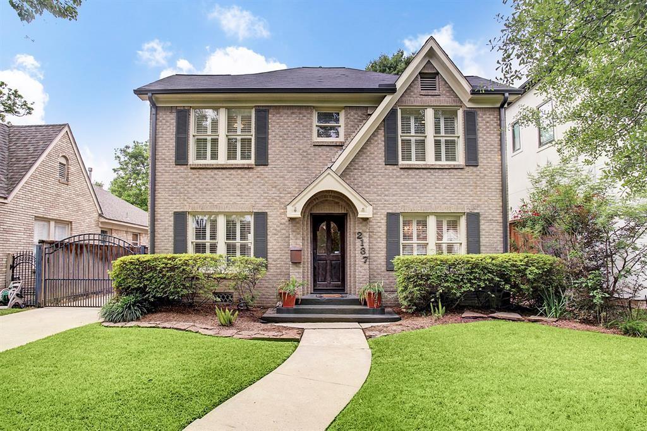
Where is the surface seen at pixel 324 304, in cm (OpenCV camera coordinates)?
(2, 217, 860)

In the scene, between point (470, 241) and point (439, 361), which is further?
point (470, 241)

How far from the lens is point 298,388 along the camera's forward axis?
4.12 m

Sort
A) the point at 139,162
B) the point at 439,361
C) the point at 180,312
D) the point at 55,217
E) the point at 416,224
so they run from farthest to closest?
the point at 139,162 > the point at 55,217 > the point at 416,224 > the point at 180,312 > the point at 439,361

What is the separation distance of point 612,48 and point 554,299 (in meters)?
5.50

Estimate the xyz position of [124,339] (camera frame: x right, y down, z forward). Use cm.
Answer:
(-330, 205, 585)

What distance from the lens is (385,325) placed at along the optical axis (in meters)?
7.34

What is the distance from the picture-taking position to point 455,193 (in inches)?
382

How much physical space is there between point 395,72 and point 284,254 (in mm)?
19436

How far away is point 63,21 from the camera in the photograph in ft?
15.5

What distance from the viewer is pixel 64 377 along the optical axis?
4285mm

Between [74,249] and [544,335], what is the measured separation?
41.9ft

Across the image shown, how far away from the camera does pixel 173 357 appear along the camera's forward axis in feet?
16.3

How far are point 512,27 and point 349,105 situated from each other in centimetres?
565

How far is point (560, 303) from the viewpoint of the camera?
7.94 meters

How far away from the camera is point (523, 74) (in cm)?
498

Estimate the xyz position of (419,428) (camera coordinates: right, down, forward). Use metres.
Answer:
(0.88, 1.94, 3.21)

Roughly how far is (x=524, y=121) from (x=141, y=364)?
8.96 meters

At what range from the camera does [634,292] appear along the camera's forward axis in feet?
23.6

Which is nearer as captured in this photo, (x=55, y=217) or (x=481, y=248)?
(x=481, y=248)

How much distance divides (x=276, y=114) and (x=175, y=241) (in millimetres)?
4455

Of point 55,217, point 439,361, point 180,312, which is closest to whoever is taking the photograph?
point 439,361
